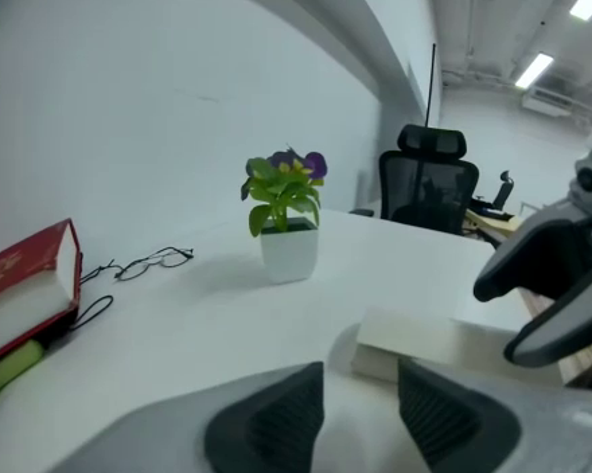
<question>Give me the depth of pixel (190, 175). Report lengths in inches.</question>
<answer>Around 15.8 inches</answer>
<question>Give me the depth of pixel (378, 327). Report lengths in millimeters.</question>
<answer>Around 124 millimeters</answer>
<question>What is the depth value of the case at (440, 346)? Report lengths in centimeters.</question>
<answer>Around 9.8 centimeters</answer>
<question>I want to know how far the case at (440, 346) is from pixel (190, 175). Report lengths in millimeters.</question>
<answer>Around 472 millimeters</answer>
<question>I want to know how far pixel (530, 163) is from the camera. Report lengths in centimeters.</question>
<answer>Around 198.5 centimeters</answer>
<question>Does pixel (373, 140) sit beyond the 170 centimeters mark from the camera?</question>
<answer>No</answer>
